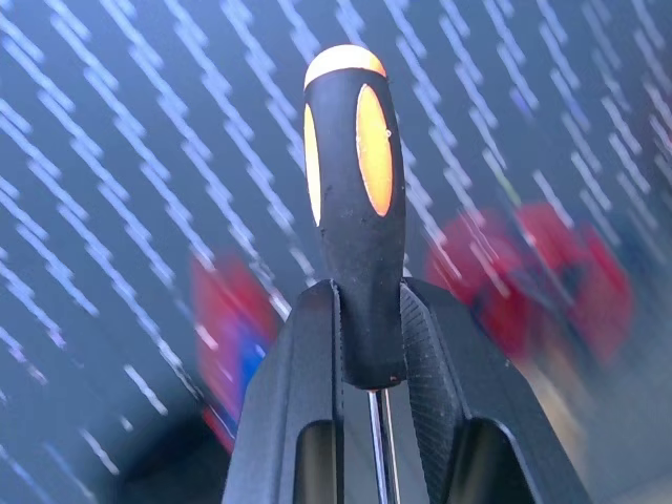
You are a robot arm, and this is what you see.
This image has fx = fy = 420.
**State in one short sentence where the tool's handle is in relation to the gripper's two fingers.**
The handle is between the gripper's two fingers.

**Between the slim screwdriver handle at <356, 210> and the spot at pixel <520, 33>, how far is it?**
Around 15.9 cm, point to point.

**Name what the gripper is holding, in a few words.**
A black and orange screwdriver

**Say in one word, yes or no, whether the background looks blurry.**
Yes

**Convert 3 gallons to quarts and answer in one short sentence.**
Three gallons is equal to 12 quarts.

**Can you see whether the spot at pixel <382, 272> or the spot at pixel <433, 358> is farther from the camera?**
I think the spot at pixel <382, 272>.

